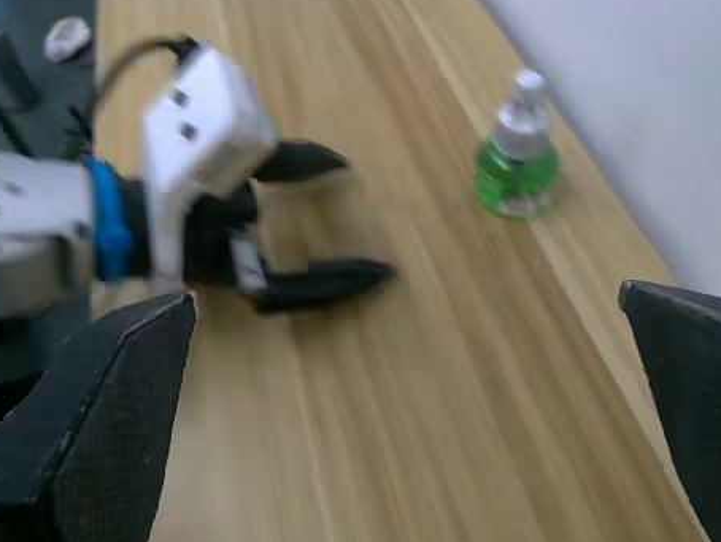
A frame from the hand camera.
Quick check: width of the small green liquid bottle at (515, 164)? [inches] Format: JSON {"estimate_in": 1.3}
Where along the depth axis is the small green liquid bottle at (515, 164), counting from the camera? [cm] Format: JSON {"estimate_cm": 32.1}
